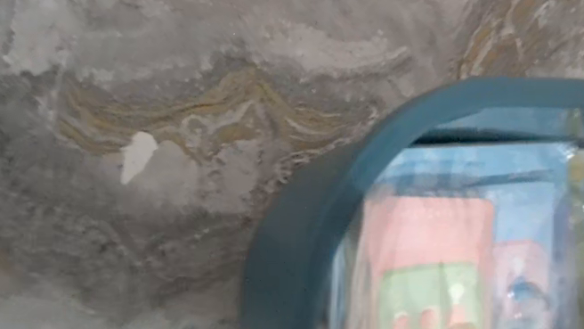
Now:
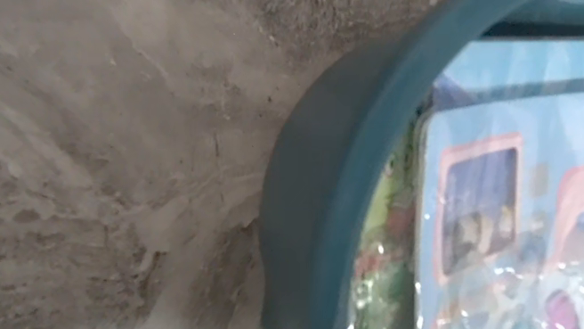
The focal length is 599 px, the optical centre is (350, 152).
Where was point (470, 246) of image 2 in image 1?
moved
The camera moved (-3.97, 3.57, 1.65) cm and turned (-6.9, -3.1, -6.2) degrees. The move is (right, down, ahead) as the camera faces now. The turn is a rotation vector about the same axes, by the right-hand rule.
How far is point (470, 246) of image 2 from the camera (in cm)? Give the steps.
Same point in image 1: it moved, so can't triangulate
Depth: about 14.1 cm
